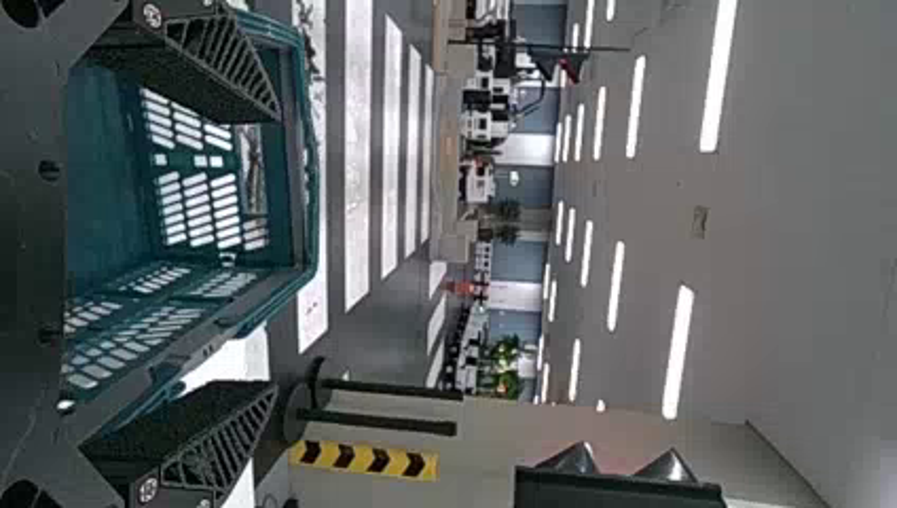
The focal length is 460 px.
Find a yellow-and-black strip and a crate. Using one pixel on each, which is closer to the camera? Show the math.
Yellow-and-black strip: pixel (360, 460), depth: about 238.9 cm
Crate: pixel (191, 227), depth: about 41.0 cm
Depths: 41.0 < 238.9
Closer to the camera: crate
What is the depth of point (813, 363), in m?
2.349
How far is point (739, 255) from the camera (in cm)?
315.1
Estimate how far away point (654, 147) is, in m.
5.094
